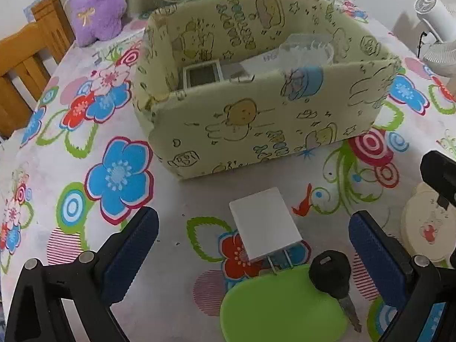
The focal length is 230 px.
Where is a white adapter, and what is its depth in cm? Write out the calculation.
Pixel: (266, 223)
Edge pixels: (239, 233), (289, 211)
Size in pixels = sqrt((289 - 239)^2 + (233 - 211)^2) = 55 px
Real size: about 3.9 cm
Distance = focal length * real size / size in pixels = 230 * 3.9 / 55 = 16.3 cm
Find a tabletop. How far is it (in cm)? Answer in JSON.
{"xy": [182, 206], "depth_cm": 18.4}
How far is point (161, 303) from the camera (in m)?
0.136
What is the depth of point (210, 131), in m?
0.146
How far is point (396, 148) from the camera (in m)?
0.216
